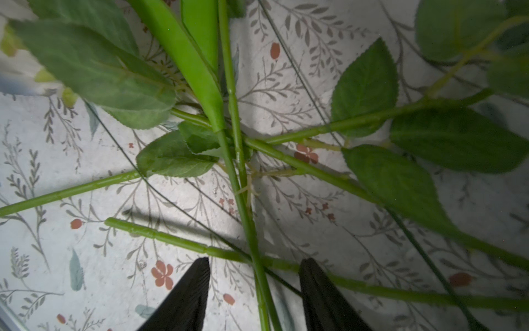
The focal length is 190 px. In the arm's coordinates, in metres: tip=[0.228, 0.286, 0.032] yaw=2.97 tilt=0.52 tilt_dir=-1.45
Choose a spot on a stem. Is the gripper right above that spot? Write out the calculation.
Stem: at (204, 248)
Spot straight below the gripper: (261, 254)
Error right in the picture: about -0.038 m
Error up in the picture: about -0.002 m
Picture right, in the arm's axes = (cos(yaw), sin(yaw)) = (cos(2.97), sin(2.97)) = (-0.985, 0.171)
Picture up, in the arm's axes = (-sin(yaw), cos(yaw)) = (-0.171, -0.985)
Move = error right * picture right + error up * picture up = -0.038 * (-0.985, 0.171) + (-0.002) * (-0.171, -0.985) = (0.038, -0.005) m
New position = tip + move = (0.228, 0.286) + (0.038, -0.005) = (0.266, 0.281) m
Length of the move = sqrt(0.038^2 + (-0.005)^2) = 0.038 m
Lined up (within 0.02 m)? 0.038 >= 0.02, so no
